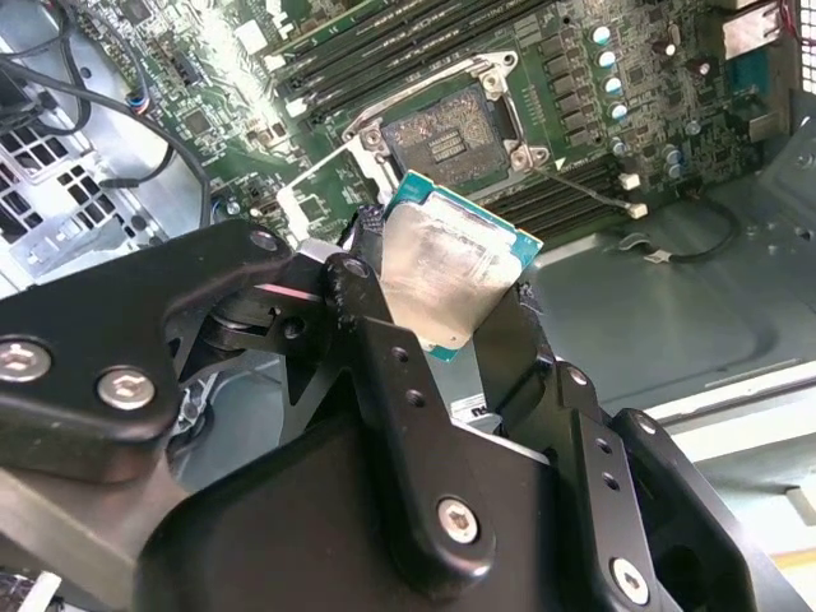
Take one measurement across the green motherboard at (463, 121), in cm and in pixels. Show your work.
True span ≈ 31.9 cm
Edge pixels: (157, 121), (750, 121)
Span in the image = 750 - 157 = 593 px
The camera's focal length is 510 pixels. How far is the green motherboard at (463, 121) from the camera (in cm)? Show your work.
Distance = focal length * true span / span in the image = 510 * 31.9 / 593 = 27.4 cm
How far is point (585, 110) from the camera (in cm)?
27.4
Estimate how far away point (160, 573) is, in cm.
5.0
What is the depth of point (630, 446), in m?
0.11
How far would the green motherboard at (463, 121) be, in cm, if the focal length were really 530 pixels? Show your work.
Distance = focal length * true span / span in the image = 530 * 31.9 / 593 = 28.5 cm
